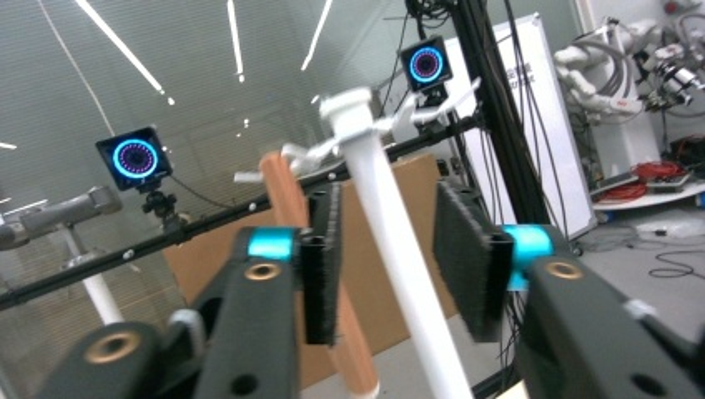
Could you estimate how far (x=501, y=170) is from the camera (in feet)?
3.987

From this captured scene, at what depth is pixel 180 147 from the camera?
242.0cm

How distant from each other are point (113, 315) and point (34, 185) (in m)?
1.095

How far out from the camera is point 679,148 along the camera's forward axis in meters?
2.422

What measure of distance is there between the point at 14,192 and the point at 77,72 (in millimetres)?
817

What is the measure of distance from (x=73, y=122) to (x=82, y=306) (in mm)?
1171

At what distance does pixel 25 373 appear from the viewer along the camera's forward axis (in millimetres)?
2195

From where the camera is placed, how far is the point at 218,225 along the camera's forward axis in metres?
1.023

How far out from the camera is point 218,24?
2.438 m

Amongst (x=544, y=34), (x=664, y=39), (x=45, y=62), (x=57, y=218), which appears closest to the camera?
(x=57, y=218)

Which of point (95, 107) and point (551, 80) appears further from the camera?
point (95, 107)

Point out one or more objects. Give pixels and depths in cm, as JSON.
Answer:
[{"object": "stand", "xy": [399, 250], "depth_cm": 17.2}]

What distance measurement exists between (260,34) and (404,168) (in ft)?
4.912

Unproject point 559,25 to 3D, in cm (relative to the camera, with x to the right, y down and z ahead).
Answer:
(158.5, -132.8, 274.7)

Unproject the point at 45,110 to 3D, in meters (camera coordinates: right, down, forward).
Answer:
(-1.878, -0.541, 2.193)

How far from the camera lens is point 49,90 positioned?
2.193 m

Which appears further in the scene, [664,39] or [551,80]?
[664,39]

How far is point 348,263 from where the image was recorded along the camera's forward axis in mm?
1821
